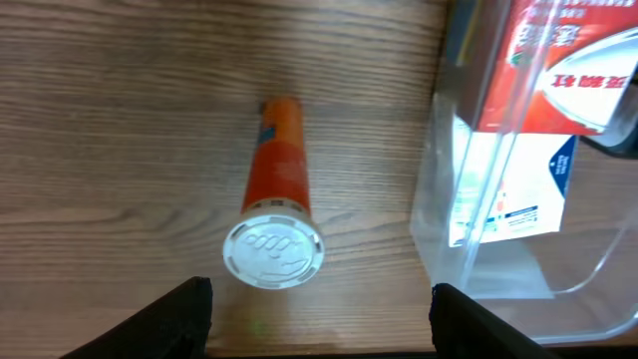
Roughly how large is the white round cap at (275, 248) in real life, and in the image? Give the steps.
Actual size ≈ 3.3 cm
Edge pixels: (223, 248), (323, 248)
Size in the image = 323 - 223 = 100 px
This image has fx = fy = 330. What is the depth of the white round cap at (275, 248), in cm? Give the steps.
Distance = focal length × actual size / size in the image = 330 × 3.3 / 100 = 10.9 cm
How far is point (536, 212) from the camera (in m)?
0.227
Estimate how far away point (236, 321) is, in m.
0.334
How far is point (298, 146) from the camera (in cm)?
15.9
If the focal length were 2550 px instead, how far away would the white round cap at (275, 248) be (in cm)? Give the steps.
Distance = focal length × actual size / size in the image = 2550 × 3.3 / 100 = 84.2 cm
